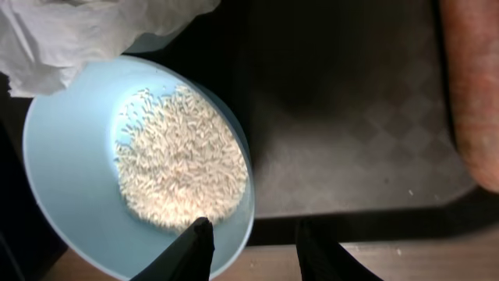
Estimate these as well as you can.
Query: Find a light-blue bowl and give the pixel.
Result: (70, 172)
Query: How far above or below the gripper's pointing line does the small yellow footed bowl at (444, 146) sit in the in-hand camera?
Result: not found
